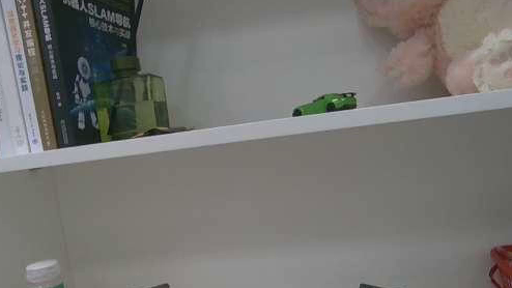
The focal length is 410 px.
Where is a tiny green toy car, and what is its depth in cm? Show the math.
Position in the image: (344, 102)
Endpoints: (298, 107), (356, 99)
Apparent size = √((356 − 298)² + (107 − 99)²) = 59 px
True size ≈ 7.0 cm
Depth = focal length × true size / apparent size = 410 × 7.0 / 59 = 48.6 cm
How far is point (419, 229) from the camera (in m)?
0.658
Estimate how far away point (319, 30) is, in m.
0.631
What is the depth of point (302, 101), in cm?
65.0
